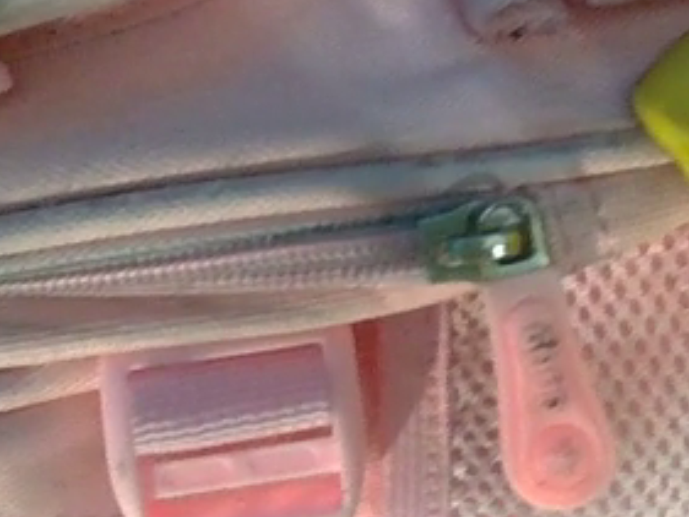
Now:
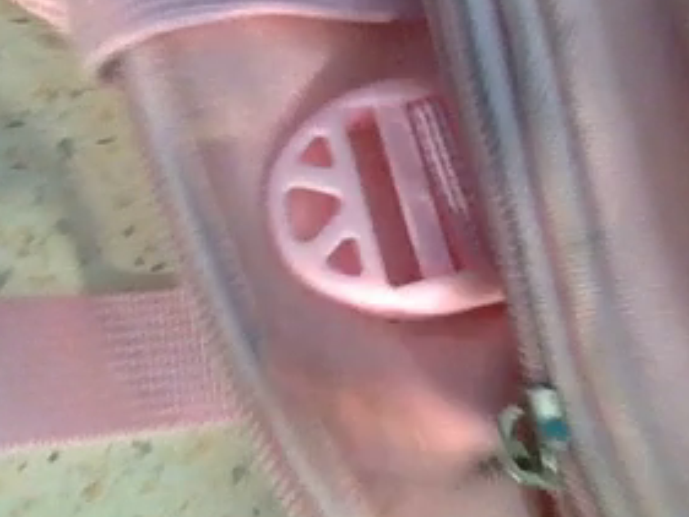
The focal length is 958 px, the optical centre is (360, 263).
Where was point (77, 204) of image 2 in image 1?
out of view
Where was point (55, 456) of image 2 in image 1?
out of view
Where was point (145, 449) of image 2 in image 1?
out of view
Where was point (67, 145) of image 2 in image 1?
out of view
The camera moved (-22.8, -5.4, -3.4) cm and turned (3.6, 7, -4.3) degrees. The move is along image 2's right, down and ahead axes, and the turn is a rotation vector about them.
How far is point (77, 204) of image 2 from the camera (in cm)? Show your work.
Same point in image 1: out of view, so can't triangulate
Depth by eye ~ 16.5 cm
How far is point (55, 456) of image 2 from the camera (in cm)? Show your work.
Same point in image 1: out of view, so can't triangulate
Depth by eye ~ 16.1 cm
